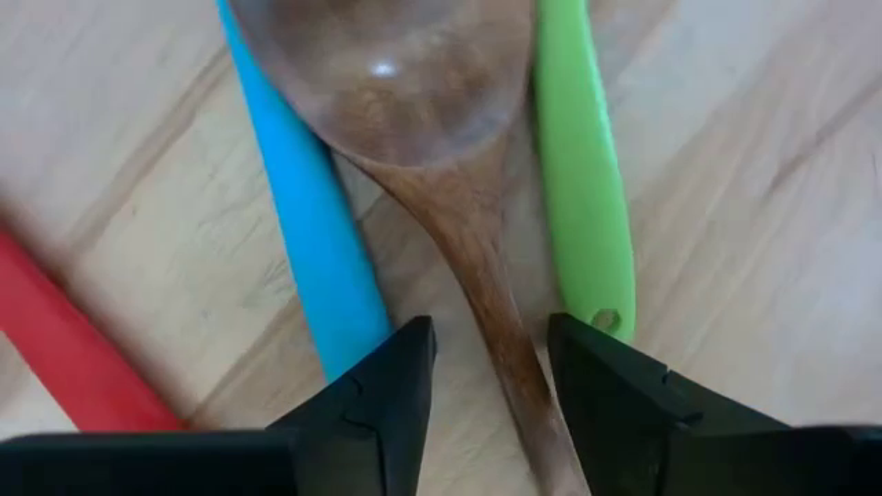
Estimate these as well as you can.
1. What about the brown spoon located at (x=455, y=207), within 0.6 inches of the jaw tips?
No.
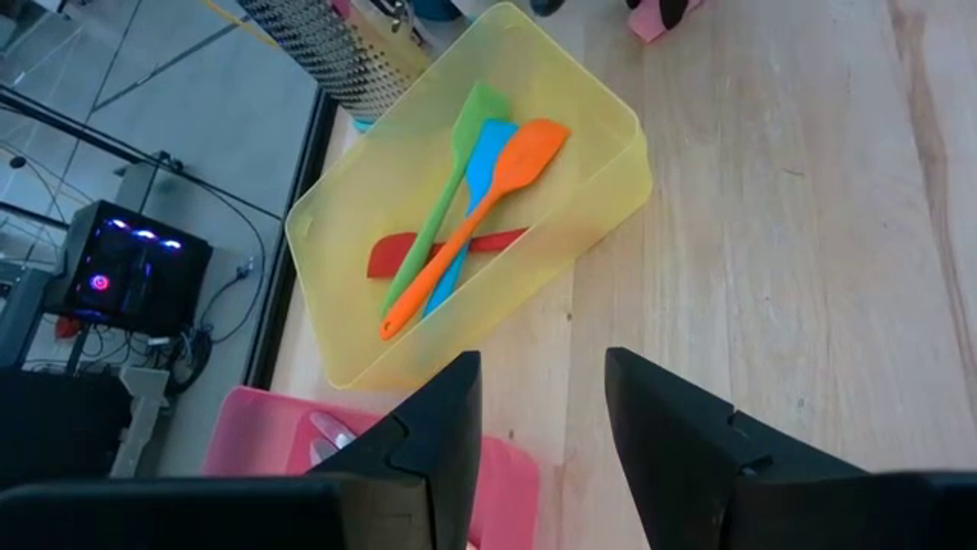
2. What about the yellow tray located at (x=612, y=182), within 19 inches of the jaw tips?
Yes.
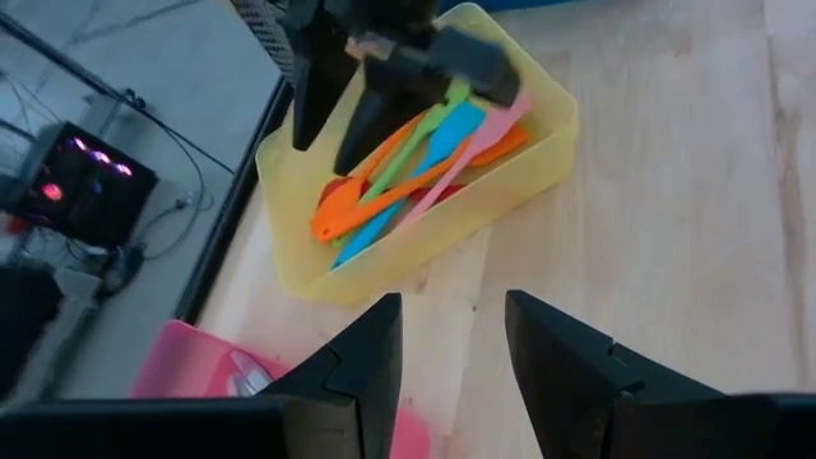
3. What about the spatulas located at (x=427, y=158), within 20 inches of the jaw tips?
Yes.
